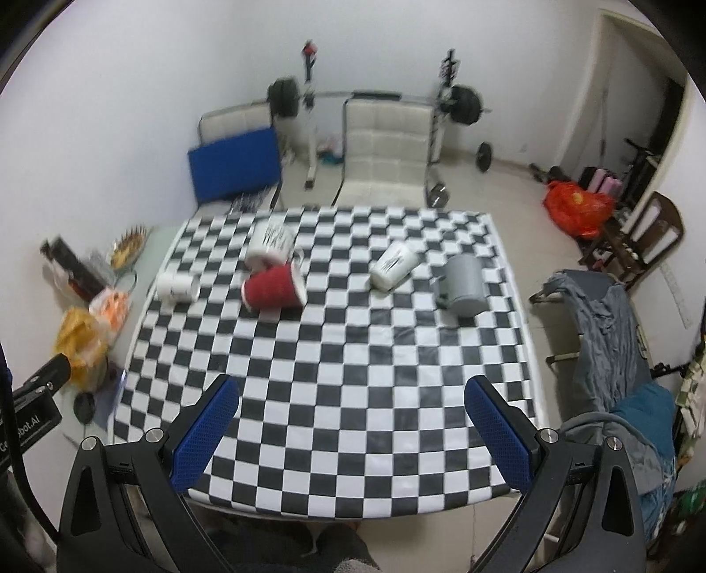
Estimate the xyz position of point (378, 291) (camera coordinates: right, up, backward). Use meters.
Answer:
(0.060, 0.016, -0.579)

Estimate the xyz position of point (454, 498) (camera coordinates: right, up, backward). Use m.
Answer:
(0.180, -0.345, -0.350)

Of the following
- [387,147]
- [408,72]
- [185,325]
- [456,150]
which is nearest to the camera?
[185,325]

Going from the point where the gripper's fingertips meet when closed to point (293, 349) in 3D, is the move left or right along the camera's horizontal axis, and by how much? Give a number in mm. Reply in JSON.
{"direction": "left", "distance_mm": 109}

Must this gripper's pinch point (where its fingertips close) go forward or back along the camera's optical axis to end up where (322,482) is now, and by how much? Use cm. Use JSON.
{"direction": "forward", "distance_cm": 24.7}

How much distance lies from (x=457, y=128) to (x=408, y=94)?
60.2cm

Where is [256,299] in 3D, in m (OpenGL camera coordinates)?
(-0.182, -0.002, -0.506)

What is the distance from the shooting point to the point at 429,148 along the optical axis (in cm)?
112.5

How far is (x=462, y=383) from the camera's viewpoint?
46.7cm

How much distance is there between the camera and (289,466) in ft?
1.284

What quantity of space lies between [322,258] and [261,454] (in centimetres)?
43.8

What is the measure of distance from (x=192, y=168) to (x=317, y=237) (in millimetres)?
1002

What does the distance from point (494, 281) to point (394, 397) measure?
37.2 centimetres

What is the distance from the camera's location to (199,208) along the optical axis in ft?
4.105

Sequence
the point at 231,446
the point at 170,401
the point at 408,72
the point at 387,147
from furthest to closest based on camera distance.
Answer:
1. the point at 408,72
2. the point at 387,147
3. the point at 170,401
4. the point at 231,446

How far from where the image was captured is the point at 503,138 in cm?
204.4

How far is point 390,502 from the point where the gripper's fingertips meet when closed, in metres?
0.383

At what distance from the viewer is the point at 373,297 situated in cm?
57.1

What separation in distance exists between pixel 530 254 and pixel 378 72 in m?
1.837

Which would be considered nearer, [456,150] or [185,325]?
[185,325]

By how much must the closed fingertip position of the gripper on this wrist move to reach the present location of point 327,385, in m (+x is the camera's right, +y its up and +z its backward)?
(-0.041, -0.120, -0.342)

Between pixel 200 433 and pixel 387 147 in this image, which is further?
pixel 387 147

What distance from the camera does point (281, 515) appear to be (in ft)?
1.121

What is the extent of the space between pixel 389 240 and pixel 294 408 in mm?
446

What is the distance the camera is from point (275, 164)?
1.242 meters

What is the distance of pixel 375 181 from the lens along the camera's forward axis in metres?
1.299

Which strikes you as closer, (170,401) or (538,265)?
(170,401)
